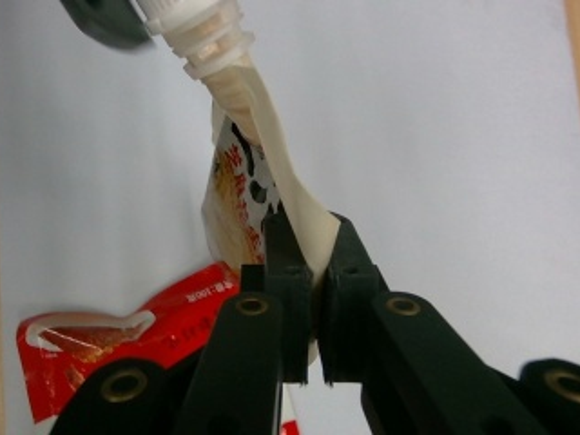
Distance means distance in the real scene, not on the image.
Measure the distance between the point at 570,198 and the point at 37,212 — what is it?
444 millimetres

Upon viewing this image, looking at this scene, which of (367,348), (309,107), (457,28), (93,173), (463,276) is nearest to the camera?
(367,348)

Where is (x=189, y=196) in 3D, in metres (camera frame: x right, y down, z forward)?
(-0.071, -0.015, 0.275)

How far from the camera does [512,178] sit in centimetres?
36.0

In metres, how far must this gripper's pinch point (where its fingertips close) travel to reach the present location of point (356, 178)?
0.211

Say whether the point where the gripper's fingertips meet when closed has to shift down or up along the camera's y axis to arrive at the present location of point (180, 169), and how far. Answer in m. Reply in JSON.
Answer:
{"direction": "up", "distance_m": 0.040}

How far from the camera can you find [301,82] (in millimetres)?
310

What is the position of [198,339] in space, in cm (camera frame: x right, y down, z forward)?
(-5.8, 7.7, 24.6)

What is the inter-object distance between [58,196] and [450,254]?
299mm

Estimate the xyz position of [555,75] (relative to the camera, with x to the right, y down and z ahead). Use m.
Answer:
(0.255, -0.137, 0.389)

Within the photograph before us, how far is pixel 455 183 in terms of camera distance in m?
0.342

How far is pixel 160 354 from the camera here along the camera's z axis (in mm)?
236

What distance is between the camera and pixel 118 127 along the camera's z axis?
0.872 ft

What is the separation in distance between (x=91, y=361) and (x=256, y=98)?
207 millimetres

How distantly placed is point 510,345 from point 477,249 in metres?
0.085

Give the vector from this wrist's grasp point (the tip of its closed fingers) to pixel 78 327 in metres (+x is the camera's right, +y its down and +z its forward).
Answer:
(-0.131, 0.060, 0.118)

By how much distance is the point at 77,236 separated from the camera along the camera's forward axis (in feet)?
0.823

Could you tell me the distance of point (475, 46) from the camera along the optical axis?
365 millimetres

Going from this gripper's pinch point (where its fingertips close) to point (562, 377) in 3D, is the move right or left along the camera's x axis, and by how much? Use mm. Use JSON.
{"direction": "right", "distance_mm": 35}

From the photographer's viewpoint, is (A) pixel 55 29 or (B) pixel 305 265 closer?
(B) pixel 305 265

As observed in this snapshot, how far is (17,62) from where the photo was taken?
25.1cm

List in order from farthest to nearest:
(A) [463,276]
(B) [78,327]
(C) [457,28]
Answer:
(C) [457,28] → (A) [463,276] → (B) [78,327]

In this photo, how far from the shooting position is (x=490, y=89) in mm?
365

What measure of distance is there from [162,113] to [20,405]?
8.17 inches

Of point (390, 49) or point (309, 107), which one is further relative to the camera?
point (390, 49)

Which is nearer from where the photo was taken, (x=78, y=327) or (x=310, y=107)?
(x=78, y=327)

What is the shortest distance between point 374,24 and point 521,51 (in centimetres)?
15.3
